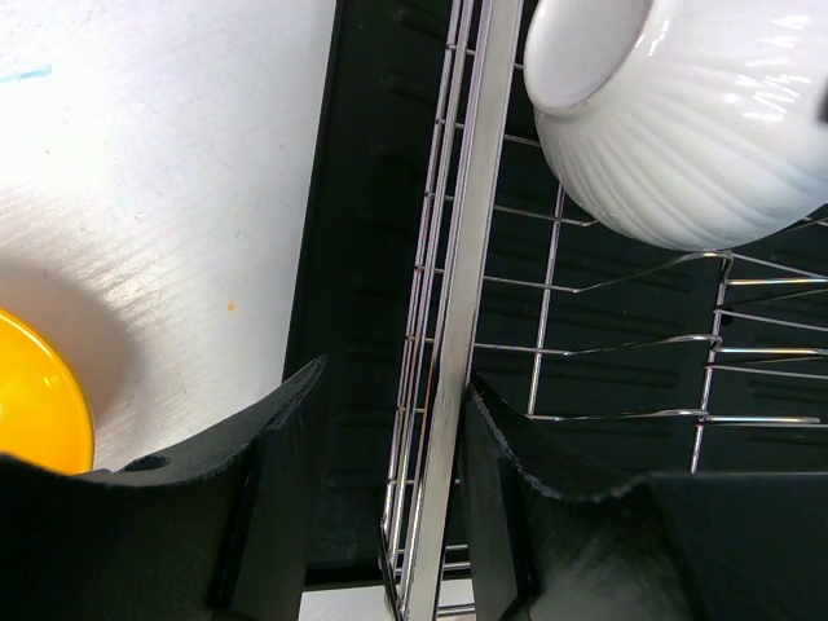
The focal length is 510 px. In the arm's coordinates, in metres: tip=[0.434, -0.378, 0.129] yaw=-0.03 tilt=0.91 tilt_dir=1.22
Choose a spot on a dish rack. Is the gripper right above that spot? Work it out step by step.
Dish rack: pixel (510, 307)
Where the gripper would land: (337, 349)
Error right in the picture ≈ 0.078 m
Error up in the picture ≈ 0.017 m
Picture right, in the arm's axes = (cos(yaw), sin(yaw)) = (cos(-0.03), sin(-0.03)) = (1.000, -0.030)
Picture up, in the arm's axes = (-sin(yaw), cos(yaw)) = (0.030, 1.000)
Move = error right * picture right + error up * picture up = 0.078 * (1.000, -0.030) + 0.017 * (0.030, 1.000) = (0.079, 0.015) m
Goal = tip + move = (0.434, -0.378) + (0.079, 0.015) = (0.513, -0.363) m
Distance to move = sqrt(0.079^2 + 0.015^2) = 0.080 m
Lined up (within 0.02 m)? 0.080 >= 0.02, so no
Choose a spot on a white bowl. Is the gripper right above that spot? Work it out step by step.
White bowl: pixel (634, 76)
Where the gripper would land: (337, 349)
Error right in the picture ≈ 0.049 m
Error up in the picture ≈ 0.077 m
Picture right, in the arm's axes = (cos(yaw), sin(yaw)) = (cos(-0.03), sin(-0.03)) = (1.000, -0.030)
Picture up, in the arm's axes = (-sin(yaw), cos(yaw)) = (0.030, 1.000)
Move = error right * picture right + error up * picture up = 0.049 * (1.000, -0.030) + 0.077 * (0.030, 1.000) = (0.051, 0.076) m
Goal = tip + move = (0.434, -0.378) + (0.051, 0.076) = (0.485, -0.302) m
Distance to move = sqrt(0.051^2 + 0.076^2) = 0.092 m
Lined up (within 0.02 m)? 0.092 >= 0.02, so no
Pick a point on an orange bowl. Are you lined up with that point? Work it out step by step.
Orange bowl: pixel (47, 430)
Where the gripper would land: (337, 349)
Error right in the picture ≈ -0.109 m
Error up in the picture ≈ -0.030 m
Picture right, in the arm's axes = (cos(yaw), sin(yaw)) = (cos(-0.03), sin(-0.03)) = (1.000, -0.030)
Picture up, in the arm's axes = (-sin(yaw), cos(yaw)) = (0.030, 1.000)
Move = error right * picture right + error up * picture up = -0.109 * (1.000, -0.030) + (-0.030) * (0.030, 1.000) = (-0.110, -0.027) m
Goal = tip + move = (0.434, -0.378) + (-0.110, -0.027) = (0.324, -0.405) m
Distance to move = sqrt((-0.110)^2 + (-0.027)^2) = 0.113 m
Lined up (within 0.02 m)? 0.113 >= 0.02, so no
